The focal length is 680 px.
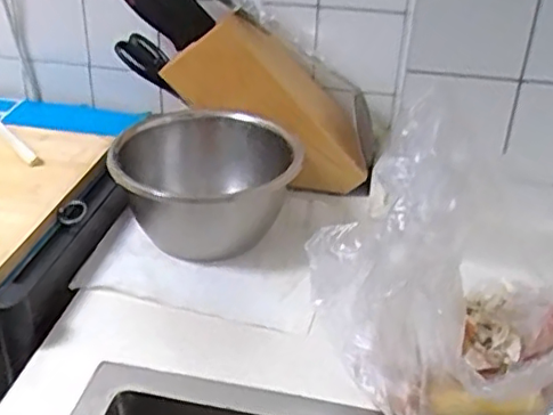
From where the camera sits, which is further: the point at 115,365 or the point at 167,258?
the point at 167,258

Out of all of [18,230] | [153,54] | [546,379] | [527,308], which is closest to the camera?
[546,379]

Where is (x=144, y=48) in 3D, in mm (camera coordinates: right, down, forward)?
(-160, -192, 814)

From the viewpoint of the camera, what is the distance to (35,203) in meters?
0.64

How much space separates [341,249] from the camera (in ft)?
1.73

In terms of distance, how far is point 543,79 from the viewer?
2.052ft

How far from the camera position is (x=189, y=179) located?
27.41 inches

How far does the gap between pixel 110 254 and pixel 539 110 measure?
45.5cm

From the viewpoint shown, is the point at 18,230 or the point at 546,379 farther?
the point at 18,230

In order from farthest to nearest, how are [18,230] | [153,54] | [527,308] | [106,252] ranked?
[153,54] > [106,252] > [18,230] > [527,308]

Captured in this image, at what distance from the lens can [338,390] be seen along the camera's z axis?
0.54 m

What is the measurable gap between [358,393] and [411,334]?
75 millimetres

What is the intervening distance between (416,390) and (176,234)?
273mm

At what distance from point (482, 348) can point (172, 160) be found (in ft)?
1.17

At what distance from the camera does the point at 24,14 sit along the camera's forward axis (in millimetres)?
856

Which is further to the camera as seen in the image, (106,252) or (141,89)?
(141,89)

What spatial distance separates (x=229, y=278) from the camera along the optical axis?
65.9cm

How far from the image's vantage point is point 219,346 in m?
0.60

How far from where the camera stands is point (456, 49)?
671mm

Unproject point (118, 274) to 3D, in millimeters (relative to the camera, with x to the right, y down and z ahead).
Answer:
(-154, 65, 658)

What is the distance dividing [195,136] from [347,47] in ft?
1.01

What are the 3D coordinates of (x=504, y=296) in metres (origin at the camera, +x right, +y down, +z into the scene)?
(0.182, 0.071, 0.558)

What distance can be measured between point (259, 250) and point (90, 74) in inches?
14.28
